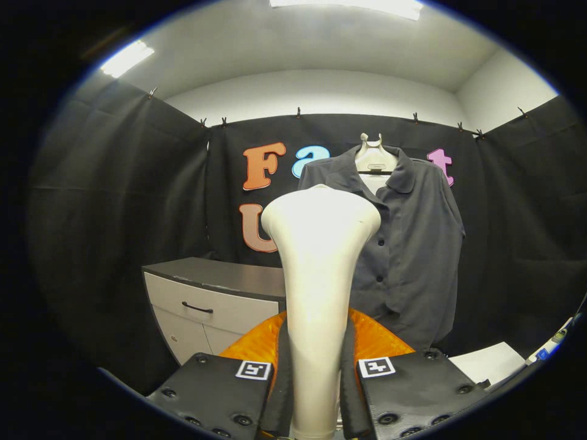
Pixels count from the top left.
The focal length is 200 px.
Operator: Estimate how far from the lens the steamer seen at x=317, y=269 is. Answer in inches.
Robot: 4.8
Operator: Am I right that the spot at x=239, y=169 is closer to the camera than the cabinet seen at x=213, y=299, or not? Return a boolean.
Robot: False
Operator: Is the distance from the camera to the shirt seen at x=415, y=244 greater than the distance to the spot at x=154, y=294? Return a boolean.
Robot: False
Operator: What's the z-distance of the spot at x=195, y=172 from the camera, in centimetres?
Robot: 125.2
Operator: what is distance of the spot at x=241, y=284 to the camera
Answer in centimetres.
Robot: 55.9
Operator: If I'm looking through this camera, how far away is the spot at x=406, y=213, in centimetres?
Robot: 44.3
